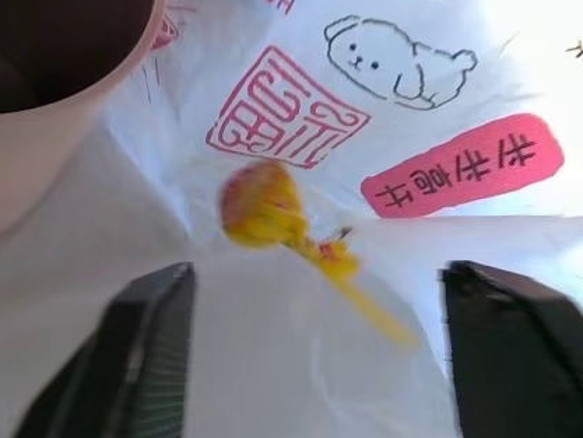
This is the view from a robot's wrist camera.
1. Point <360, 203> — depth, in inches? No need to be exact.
10
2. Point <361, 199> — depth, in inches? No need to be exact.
10
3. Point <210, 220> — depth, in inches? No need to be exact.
9
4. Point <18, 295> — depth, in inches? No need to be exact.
7
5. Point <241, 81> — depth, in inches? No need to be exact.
9
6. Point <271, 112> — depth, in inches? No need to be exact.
9
